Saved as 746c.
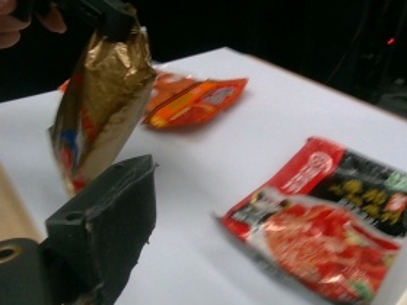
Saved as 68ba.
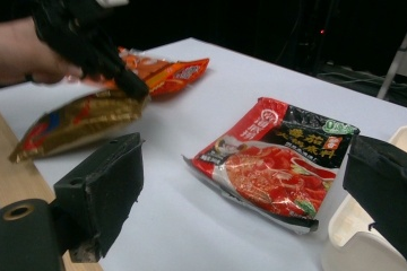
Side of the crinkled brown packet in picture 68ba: left.
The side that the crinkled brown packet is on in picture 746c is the left.
